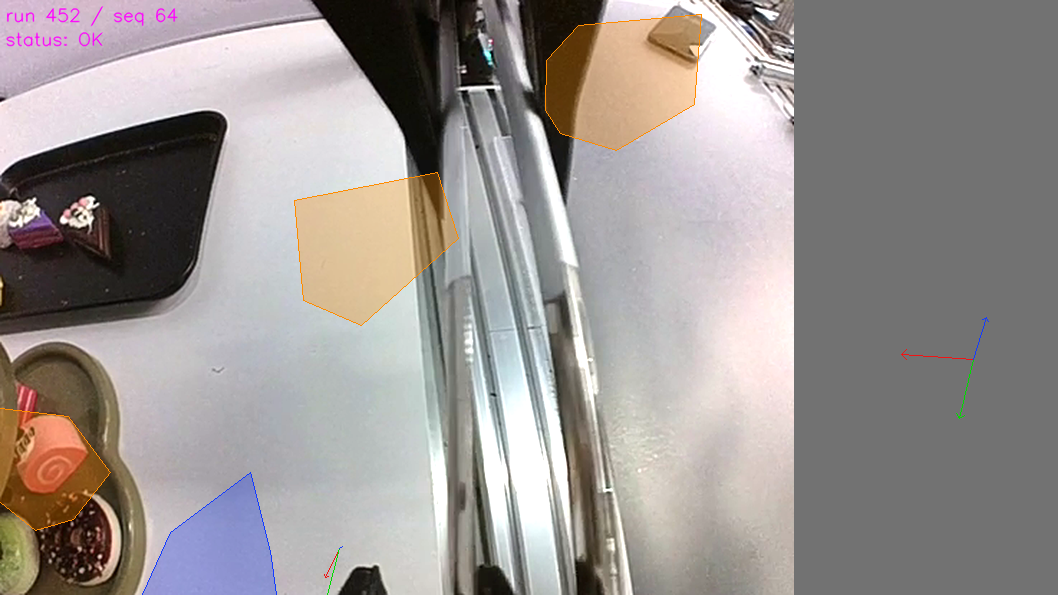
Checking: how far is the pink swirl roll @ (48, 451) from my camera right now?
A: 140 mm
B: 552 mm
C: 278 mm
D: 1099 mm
C: 278 mm
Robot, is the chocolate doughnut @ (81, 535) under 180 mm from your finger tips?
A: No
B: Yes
A: No
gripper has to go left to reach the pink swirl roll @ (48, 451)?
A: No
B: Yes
B: Yes
